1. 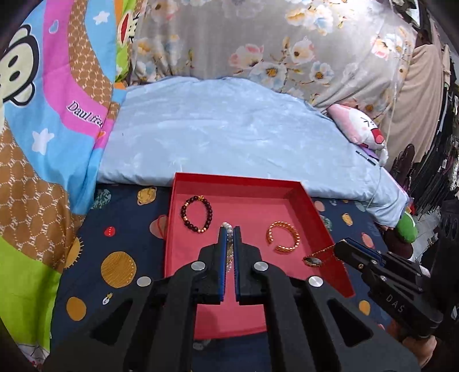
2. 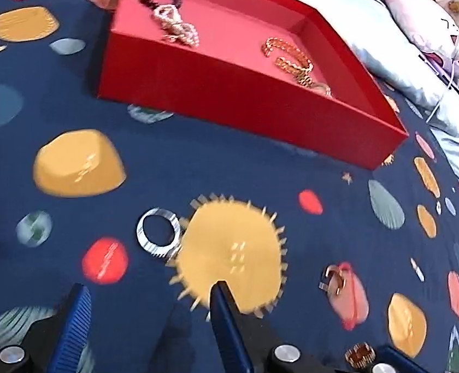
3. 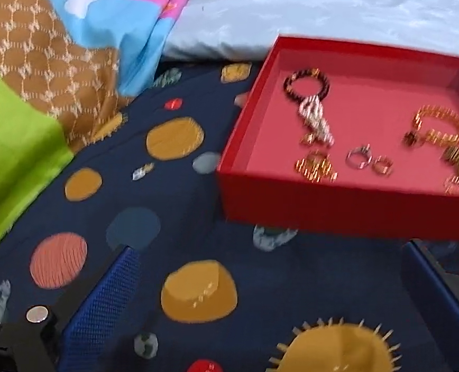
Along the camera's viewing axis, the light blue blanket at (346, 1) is 49.0 cm out.
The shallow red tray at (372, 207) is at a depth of 17.6 cm.
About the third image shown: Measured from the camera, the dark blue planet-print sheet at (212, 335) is 16.6 cm away.
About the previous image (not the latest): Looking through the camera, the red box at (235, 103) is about 20.9 cm away.
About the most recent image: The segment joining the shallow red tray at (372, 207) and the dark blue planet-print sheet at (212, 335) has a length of 11.6 cm.
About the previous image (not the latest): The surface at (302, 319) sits 16.7 cm from the camera.
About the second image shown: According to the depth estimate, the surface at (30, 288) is 11.2 cm from the camera.
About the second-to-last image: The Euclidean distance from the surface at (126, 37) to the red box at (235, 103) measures 7.9 cm.
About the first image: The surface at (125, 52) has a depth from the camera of 49.9 cm.
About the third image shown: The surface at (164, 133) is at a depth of 30.6 cm.
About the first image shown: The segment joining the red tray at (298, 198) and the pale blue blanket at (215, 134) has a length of 25.0 cm.
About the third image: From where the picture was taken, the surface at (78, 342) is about 7.3 cm away.
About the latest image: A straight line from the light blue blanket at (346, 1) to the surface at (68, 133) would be 50.2 cm long.
